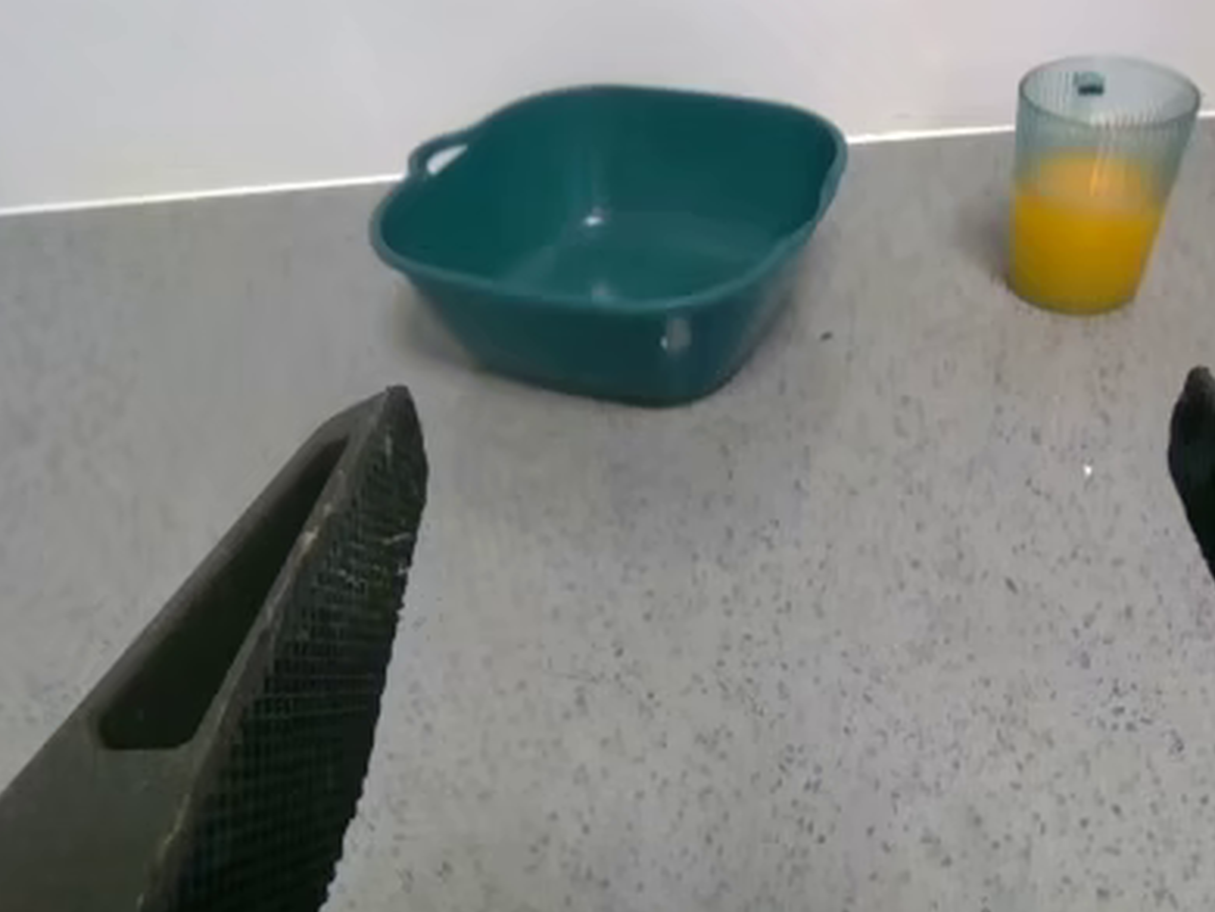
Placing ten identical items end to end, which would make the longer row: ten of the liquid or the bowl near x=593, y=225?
The bowl

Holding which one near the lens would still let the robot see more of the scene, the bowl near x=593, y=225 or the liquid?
The liquid

